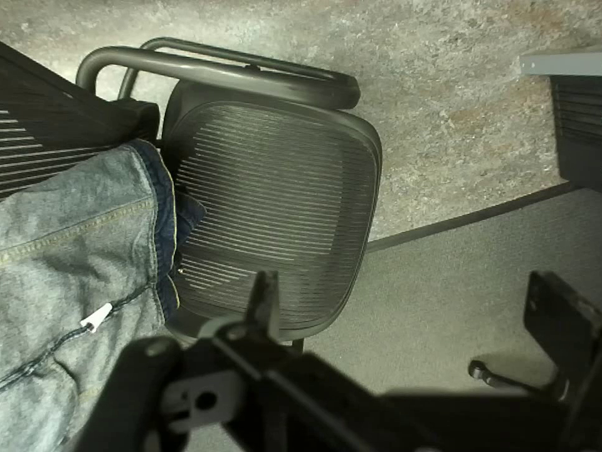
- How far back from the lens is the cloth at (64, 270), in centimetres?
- 53.7 cm from the camera.
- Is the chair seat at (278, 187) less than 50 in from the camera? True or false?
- true
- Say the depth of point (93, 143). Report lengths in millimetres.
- Around 622 mm.
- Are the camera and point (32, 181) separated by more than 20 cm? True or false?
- true
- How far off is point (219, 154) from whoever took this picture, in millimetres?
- Its depth is about 870 mm.
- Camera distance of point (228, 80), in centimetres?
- 61.0 cm.
